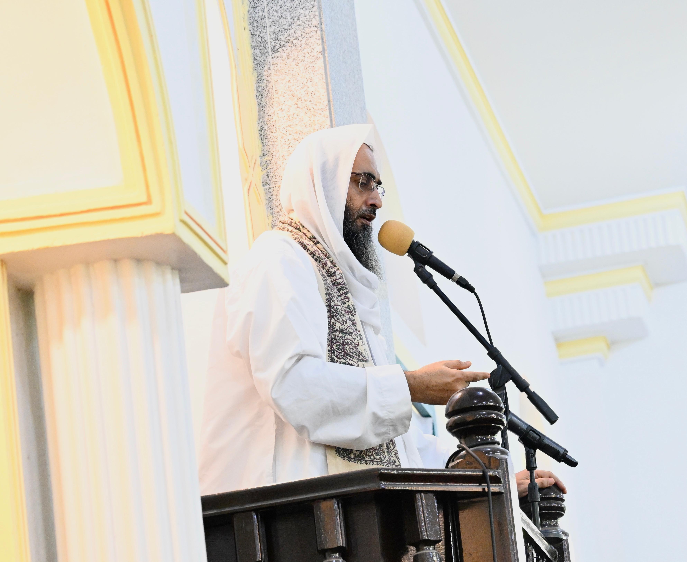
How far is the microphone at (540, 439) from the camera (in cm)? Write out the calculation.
Opposite edges: (508, 420), (575, 466)
Real size parallel to the image plane ≈ 26.5 cm
Size in the image = √((575 − 508)² + (466 − 420)²) = 81 px
Focal length ≈ 2000 px
Distance = focal length × real size ÷ size in the image = 2000 × 26.5 ÷ 81 = 654.3 cm
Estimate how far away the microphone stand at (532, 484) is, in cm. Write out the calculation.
Opposite edges: (530, 448), (535, 525)
Real size parallel to the image plane ≈ 24.9 cm
Size in the image = √((535 − 530)² + (525 − 448)²) = 77 px
Distance = focal length × real size ÷ size in the image = 2000 × 24.9 ÷ 77 = 646.8 cm
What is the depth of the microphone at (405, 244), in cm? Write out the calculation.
Opposite edges: (378, 239), (474, 288)
Real size parallel to the image plane ≈ 36.8 cm
Size in the image = √((474 − 378)² + (288 − 239)²) = 108 px
Distance = focal length × real size ÷ size in the image = 2000 × 36.8 ÷ 108 = 681.5 cm
